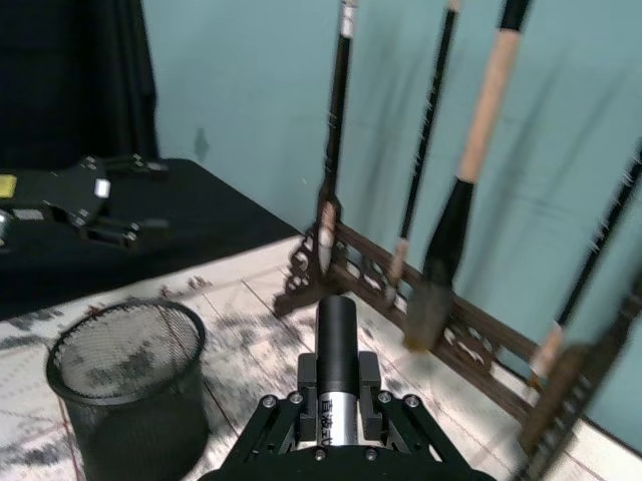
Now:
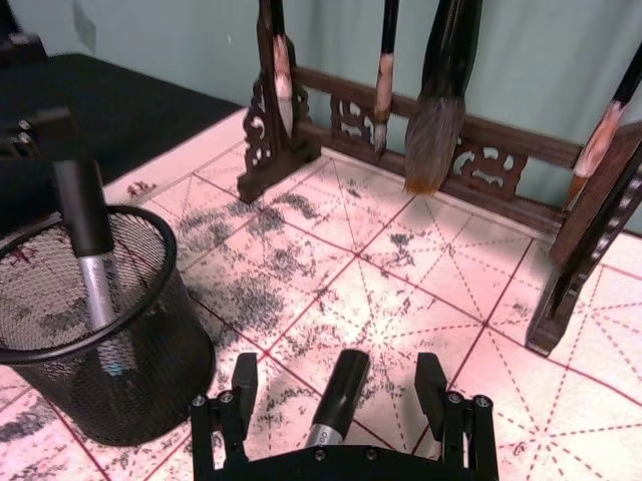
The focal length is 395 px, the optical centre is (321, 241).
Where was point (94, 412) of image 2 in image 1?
[102, 460]
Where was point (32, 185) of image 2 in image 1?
[120, 259]
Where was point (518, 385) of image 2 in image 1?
out of view
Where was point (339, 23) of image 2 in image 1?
[387, 194]
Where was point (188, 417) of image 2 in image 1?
out of view
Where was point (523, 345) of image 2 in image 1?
out of view
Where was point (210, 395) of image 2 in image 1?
[192, 477]
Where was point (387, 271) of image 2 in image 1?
hidden
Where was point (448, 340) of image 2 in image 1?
out of view
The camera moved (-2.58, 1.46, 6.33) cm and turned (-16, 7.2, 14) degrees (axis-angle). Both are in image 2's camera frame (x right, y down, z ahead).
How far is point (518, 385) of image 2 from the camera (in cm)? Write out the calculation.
Match in image 1: out of view, so can't triangulate
Depth ~ 22.2 cm
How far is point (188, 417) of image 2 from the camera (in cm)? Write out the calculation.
Match in image 1: out of view, so can't triangulate
Depth ~ 21.6 cm
